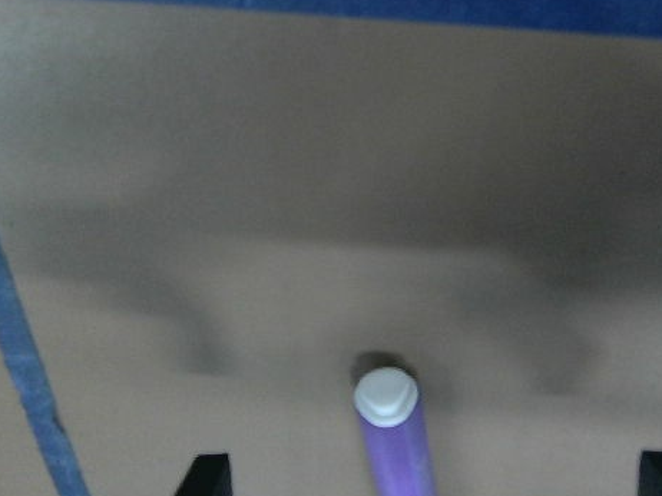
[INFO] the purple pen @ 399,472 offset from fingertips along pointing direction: 8 mm
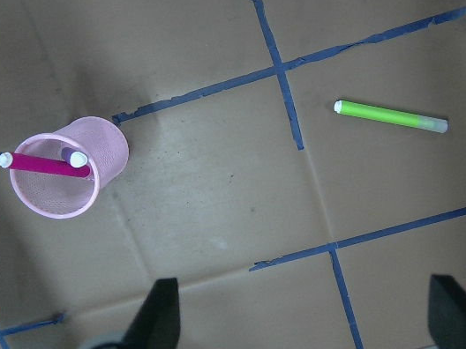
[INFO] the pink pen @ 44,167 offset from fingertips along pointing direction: 255 mm
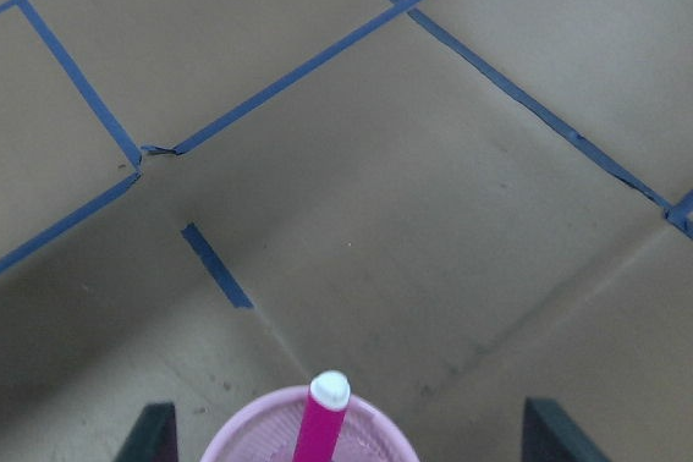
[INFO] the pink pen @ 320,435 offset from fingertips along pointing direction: 49 mm
